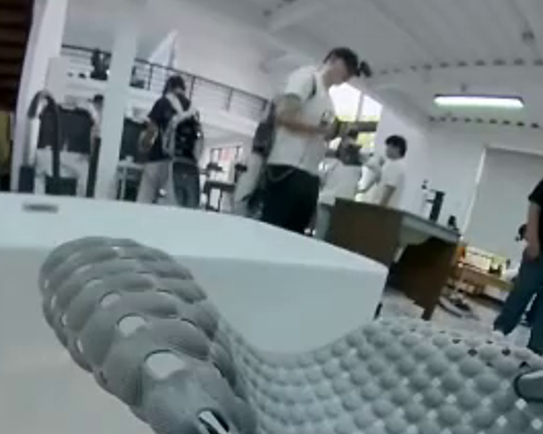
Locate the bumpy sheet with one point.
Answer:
(443, 402)

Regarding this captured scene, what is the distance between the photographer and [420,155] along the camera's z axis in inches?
221.12

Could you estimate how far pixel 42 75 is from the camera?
3.11 metres

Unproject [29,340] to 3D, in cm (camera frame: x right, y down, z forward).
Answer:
(-28.3, 12.9, 28.0)

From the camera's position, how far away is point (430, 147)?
18.139 ft

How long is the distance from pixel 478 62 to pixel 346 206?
3142mm

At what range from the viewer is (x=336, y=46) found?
4.12m

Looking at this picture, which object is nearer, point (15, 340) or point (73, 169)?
point (15, 340)

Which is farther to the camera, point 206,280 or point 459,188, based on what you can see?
point 459,188

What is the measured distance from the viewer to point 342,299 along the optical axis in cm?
55.9

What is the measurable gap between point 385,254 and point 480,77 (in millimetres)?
3419

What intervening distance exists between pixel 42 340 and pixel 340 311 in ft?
1.61

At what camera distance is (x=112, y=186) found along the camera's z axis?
2876 mm

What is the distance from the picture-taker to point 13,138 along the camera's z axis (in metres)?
2.53

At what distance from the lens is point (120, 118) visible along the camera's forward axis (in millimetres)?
2862

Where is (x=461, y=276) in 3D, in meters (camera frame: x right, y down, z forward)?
(2.859, 0.752, 4.307)

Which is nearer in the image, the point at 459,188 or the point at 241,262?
the point at 241,262

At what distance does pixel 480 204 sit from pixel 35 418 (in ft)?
20.41
